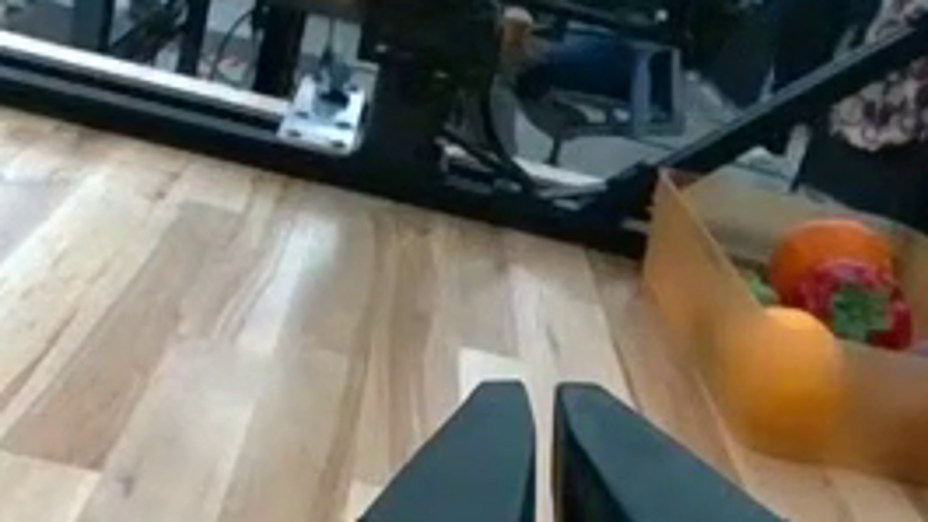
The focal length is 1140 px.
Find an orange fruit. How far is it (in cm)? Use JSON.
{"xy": [779, 362], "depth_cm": 54.8}
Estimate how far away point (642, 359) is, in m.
0.623
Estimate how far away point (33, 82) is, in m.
0.751
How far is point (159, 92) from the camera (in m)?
0.806
